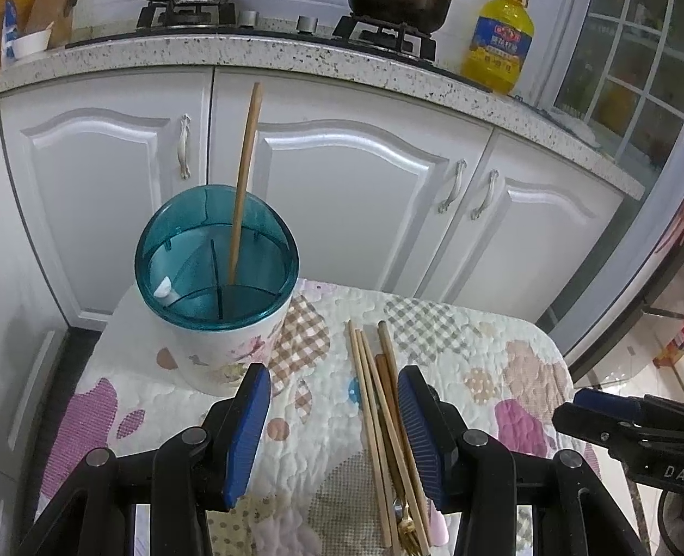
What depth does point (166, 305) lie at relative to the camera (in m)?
0.202

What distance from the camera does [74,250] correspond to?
1.801ft

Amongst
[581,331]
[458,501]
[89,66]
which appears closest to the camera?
[458,501]

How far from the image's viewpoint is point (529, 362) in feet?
1.275

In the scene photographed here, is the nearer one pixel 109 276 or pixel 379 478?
pixel 379 478

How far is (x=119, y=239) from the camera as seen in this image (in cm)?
55.0

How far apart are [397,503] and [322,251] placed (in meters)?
0.470

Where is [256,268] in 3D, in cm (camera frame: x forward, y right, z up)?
(27.3, -7.1, 0.8)

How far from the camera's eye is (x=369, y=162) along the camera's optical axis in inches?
20.14

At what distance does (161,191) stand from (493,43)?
903mm

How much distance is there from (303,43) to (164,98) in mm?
214

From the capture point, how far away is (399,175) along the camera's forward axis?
53.2cm

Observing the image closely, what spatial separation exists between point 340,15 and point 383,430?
101.2cm

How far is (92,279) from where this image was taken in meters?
0.609

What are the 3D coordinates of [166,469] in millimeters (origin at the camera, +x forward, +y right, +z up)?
(61, -41, -44)

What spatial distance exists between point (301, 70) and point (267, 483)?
46.2 centimetres

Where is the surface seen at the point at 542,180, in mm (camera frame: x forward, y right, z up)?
(549, 389, 193)

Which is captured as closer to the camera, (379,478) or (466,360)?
(379,478)

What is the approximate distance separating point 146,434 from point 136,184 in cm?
43.1

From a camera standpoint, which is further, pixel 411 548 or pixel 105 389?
pixel 105 389

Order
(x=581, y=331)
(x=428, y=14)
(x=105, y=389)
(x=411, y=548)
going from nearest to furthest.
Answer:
(x=411, y=548) → (x=105, y=389) → (x=428, y=14) → (x=581, y=331)

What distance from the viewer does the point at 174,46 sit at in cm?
32.5

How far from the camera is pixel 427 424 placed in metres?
0.084
